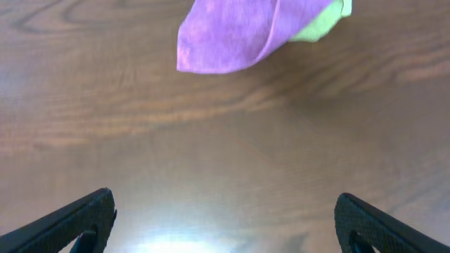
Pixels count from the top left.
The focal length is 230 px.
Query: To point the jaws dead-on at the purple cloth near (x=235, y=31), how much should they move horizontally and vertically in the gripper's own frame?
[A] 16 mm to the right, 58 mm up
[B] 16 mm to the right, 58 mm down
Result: [A]
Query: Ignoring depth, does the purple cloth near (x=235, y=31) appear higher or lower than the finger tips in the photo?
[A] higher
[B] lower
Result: [A]
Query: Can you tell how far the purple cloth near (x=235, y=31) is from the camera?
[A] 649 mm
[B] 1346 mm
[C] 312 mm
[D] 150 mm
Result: [C]
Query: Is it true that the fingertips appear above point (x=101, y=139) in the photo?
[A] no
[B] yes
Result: [A]
